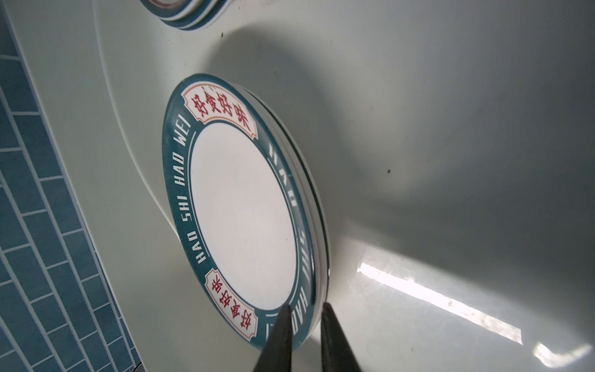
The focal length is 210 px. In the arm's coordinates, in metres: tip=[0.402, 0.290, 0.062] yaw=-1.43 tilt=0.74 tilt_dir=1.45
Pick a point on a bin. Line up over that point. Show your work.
Bin: at (451, 129)
Where the gripper would land: (313, 300)
Gap right in the image: about 0.040 m
Gap up in the image: about 0.074 m
Image right, in the arm's axes = (cos(yaw), sin(yaw)) = (cos(-1.43), sin(-1.43)) = (0.140, -0.990)
Image up, in the arm's axes = (-sin(yaw), cos(yaw)) = (0.990, 0.140)
Move = gap right * image right + gap up * image up = 0.040 * (0.140, -0.990) + 0.074 * (0.990, 0.140) = (0.079, -0.029) m
Target = tip + move = (0.402, 0.290) + (0.079, -0.029) = (0.481, 0.261) m
Length of the move = sqrt(0.079^2 + (-0.029)^2) = 0.084 m
Lined up before moving (within 0.02 m)? 0.084 >= 0.02, so no
